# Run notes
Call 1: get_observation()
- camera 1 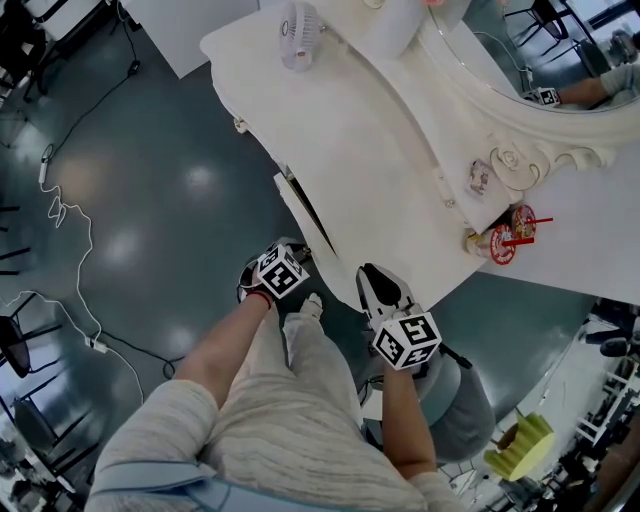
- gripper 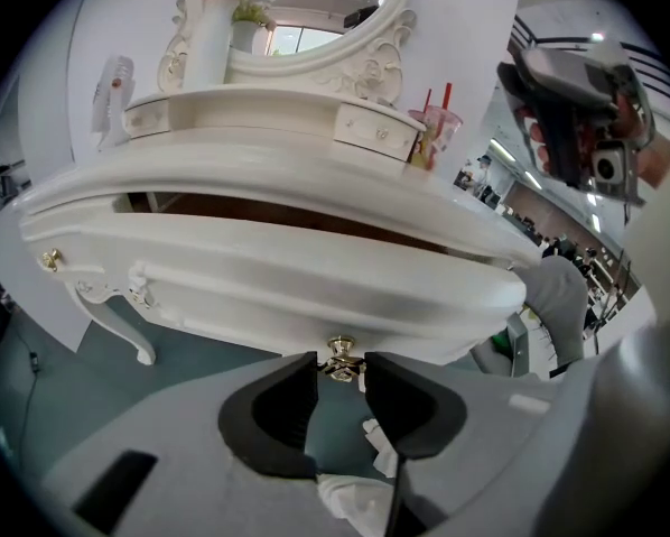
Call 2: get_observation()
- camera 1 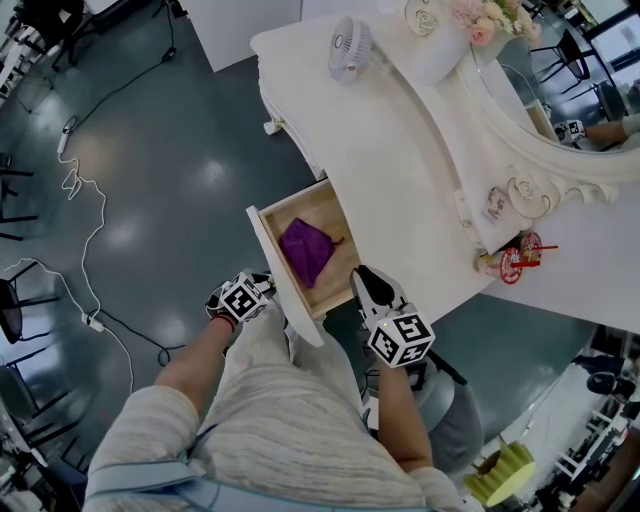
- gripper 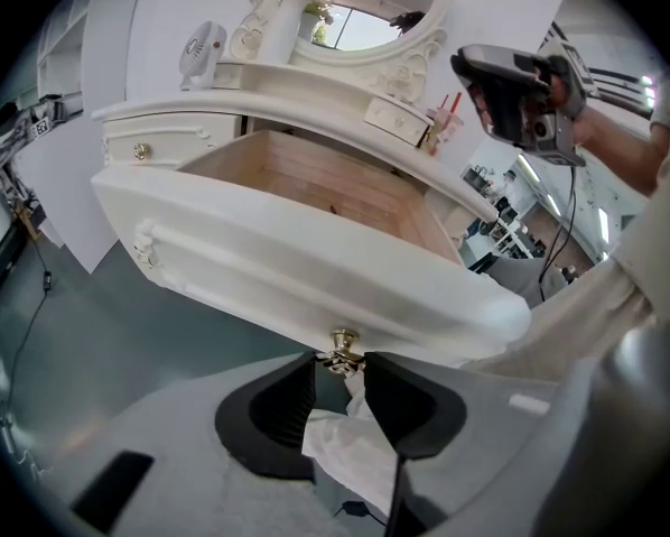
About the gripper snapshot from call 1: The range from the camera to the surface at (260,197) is 9.1 cm.
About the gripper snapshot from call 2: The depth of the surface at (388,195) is 33.4 cm.
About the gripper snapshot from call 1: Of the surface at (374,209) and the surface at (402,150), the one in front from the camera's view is the surface at (374,209).
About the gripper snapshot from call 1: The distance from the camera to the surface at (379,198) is 9.1 cm.
